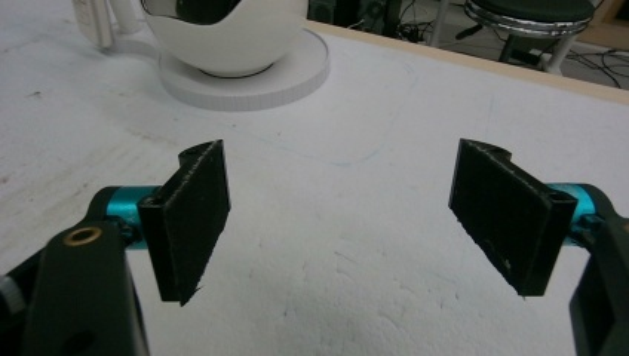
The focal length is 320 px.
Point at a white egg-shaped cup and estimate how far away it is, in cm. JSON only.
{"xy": [235, 48], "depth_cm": 24.1}
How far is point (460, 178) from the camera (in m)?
0.103
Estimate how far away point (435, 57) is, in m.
0.361
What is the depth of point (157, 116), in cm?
26.5
